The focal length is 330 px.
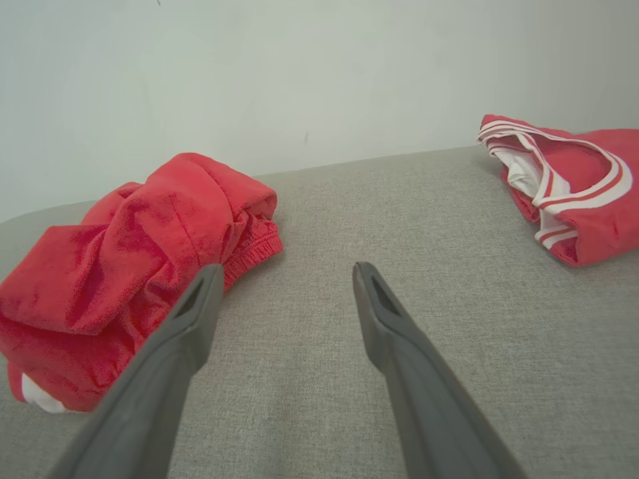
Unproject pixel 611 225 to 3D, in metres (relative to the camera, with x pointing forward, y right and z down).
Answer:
(0.194, 0.170, -0.008)

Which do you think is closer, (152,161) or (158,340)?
(158,340)

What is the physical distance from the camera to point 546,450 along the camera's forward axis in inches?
5.10

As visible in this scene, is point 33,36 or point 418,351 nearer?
point 418,351

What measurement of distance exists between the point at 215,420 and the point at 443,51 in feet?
1.825

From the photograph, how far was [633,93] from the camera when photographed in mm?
499

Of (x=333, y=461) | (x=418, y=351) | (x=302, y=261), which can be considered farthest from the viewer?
(x=302, y=261)

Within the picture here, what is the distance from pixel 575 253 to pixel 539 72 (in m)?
0.429

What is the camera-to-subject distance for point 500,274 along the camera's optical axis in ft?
0.686

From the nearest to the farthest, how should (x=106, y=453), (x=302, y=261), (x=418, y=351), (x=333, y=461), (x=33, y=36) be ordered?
1. (x=106, y=453)
2. (x=418, y=351)
3. (x=333, y=461)
4. (x=302, y=261)
5. (x=33, y=36)

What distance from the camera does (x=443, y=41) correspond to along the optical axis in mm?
494

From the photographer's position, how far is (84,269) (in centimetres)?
15.2

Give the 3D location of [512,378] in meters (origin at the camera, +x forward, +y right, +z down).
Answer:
(0.155, 0.093, 0.067)

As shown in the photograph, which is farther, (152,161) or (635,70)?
(152,161)

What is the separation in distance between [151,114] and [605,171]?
639 millimetres

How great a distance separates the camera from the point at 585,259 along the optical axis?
0.192m

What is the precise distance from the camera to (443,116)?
1.788 ft

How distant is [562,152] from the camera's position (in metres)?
0.270

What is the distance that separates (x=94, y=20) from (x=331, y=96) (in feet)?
1.330

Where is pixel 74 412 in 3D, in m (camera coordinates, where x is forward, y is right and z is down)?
(0.174, -0.147, 0.103)

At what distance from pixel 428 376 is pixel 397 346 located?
0.010m

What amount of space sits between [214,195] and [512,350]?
193mm

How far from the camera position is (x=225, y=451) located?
14.6cm
